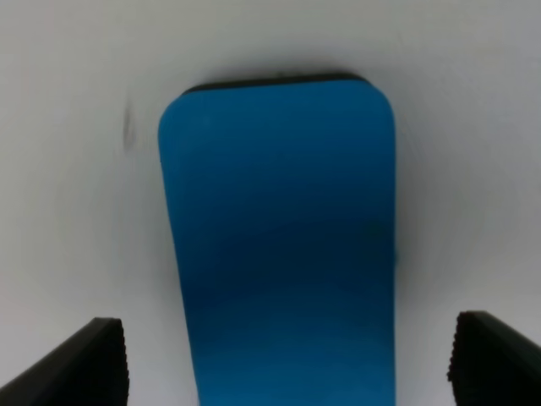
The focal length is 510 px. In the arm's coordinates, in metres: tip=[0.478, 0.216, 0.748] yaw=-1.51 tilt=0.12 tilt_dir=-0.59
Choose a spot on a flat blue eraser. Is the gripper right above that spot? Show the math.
Flat blue eraser: at (279, 227)
Going straight down, the gripper lands at: (285, 314)
Gap right in the picture ≈ -0.001 m
Gap up in the picture ≈ 0.023 m
Picture right, in the arm's axes = (cos(yaw), sin(yaw)) = (cos(-1.51), sin(-1.51)) = (0.061, -0.998)
Picture up, in the arm's axes = (-sin(yaw), cos(yaw)) = (0.998, 0.061)
Move = gap right * picture right + gap up * picture up = -0.001 * (0.061, -0.998) + 0.023 * (0.998, 0.061) = (0.023, 0.002) m
Goal = tip + move = (0.478, 0.216) + (0.023, 0.002) = (0.501, 0.218) m
Length of the move = sqrt(0.023^2 + 0.002^2) = 0.023 m
Lined up (within 0.02 m)? 0.023 >= 0.02, so no
